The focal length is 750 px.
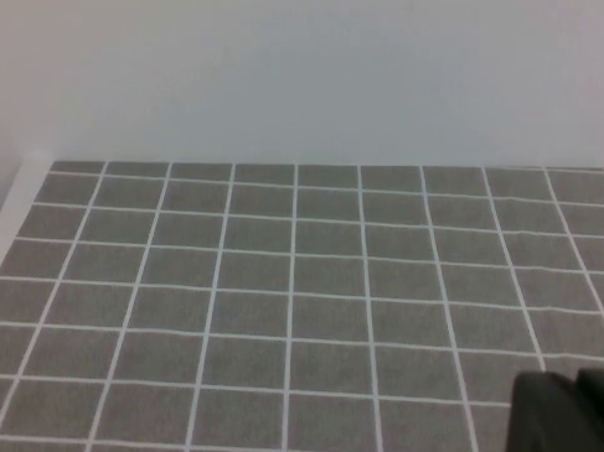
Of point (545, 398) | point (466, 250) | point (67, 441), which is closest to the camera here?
point (545, 398)

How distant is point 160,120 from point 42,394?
0.244 meters

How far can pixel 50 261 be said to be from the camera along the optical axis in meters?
0.533

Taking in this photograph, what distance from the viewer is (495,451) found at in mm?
428

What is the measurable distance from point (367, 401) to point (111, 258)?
0.707 ft

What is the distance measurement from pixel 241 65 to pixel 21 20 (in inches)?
6.33

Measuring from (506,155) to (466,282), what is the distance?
14.4 cm

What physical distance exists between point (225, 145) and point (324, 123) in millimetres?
86

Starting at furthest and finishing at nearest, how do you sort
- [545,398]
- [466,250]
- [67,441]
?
[466,250], [67,441], [545,398]

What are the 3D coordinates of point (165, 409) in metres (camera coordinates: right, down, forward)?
(-0.081, 0.110, 0.443)

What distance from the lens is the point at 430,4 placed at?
550 millimetres

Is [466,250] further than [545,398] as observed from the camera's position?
Yes

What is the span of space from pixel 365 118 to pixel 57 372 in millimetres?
307

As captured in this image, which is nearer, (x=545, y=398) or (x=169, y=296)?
(x=545, y=398)

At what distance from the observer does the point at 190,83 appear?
1.896 feet

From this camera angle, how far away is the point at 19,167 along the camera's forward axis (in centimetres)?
61.9

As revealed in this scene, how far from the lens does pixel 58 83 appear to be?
571 millimetres

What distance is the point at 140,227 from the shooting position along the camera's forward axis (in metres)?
0.572

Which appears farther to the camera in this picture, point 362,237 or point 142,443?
point 362,237

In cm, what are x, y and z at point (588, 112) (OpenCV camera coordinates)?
(23.0, -9.2, 61.8)

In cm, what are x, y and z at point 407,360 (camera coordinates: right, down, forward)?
(6.8, 8.8, 48.7)

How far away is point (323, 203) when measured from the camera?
61.3cm

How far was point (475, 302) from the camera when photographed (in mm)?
533
